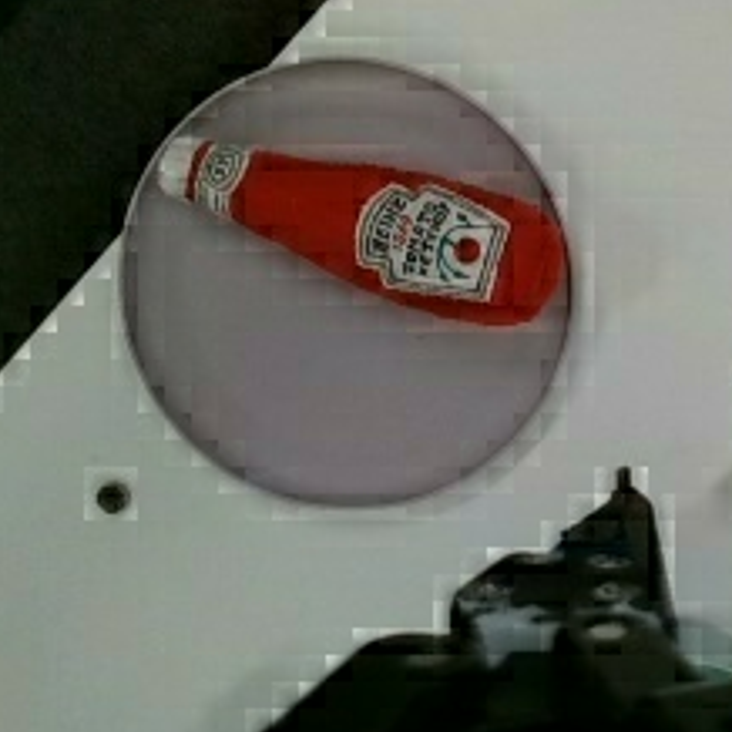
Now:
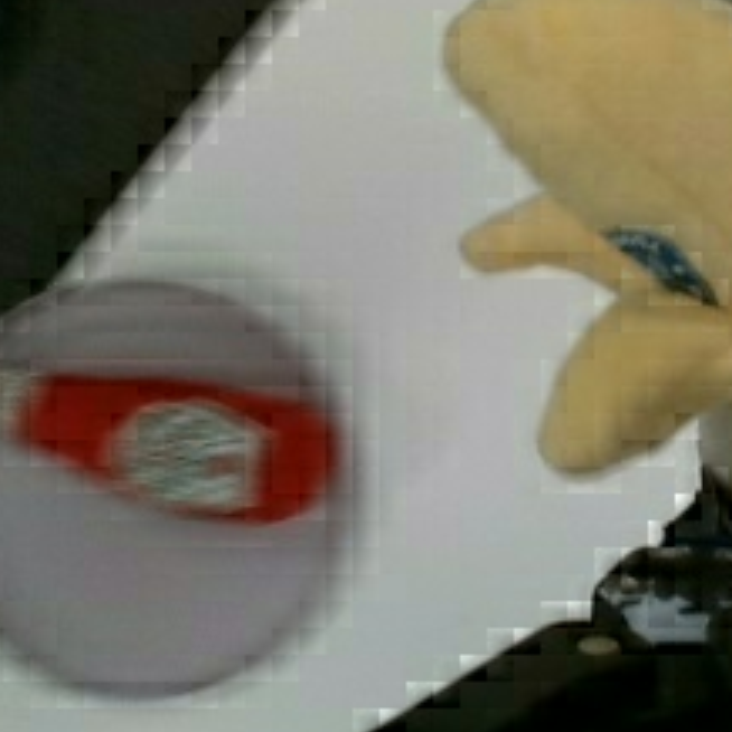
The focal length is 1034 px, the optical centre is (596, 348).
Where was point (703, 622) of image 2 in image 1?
on the gripper
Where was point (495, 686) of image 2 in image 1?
on the gripper
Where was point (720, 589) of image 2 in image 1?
on the gripper
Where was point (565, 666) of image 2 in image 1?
on the gripper
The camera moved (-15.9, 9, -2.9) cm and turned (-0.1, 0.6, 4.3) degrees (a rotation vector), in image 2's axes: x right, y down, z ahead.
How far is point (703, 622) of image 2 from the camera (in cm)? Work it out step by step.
Same point in image 1: it moves with the camera, so can't triangulate
Depth ~ 11.4 cm
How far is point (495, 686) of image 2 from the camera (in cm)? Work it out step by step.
Same point in image 1: it moves with the camera, so can't triangulate
Depth ~ 10.1 cm
